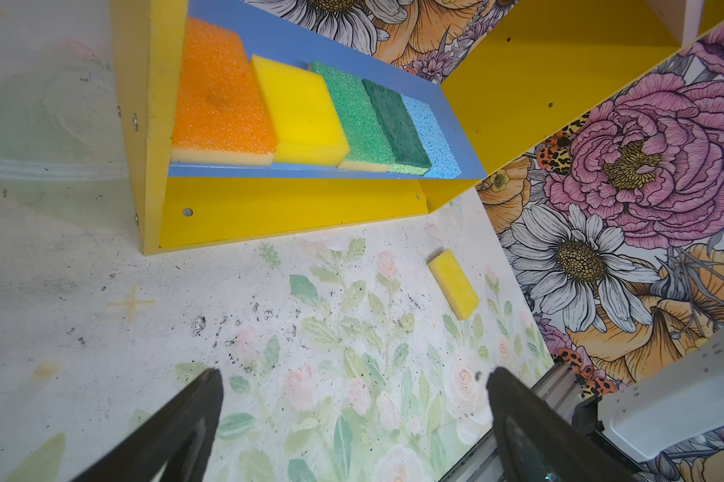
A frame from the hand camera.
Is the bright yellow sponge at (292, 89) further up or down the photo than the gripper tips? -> The bright yellow sponge at (292, 89) is further up in the photo.
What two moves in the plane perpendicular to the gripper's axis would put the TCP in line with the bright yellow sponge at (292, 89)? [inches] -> The gripper should go 2.1 inches to the left and 3.3 inches up.
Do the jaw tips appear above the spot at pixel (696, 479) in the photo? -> Yes.
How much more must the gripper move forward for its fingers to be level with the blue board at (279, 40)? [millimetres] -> I'd say 287 millimetres.
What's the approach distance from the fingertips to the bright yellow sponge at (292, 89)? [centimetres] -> 20.1 centimetres forward.
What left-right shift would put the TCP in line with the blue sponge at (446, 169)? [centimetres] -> That's 12.7 centimetres to the right.
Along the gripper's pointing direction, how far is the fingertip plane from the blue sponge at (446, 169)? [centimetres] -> Roughly 30.6 centimetres ahead of the tips.
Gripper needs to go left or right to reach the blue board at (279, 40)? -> From what I can see, left.
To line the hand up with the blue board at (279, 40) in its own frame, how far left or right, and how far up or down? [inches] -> The sideways and vertical offset from the gripper's axis to the blue board at (279, 40) is 3.1 inches to the left and 5.0 inches up.
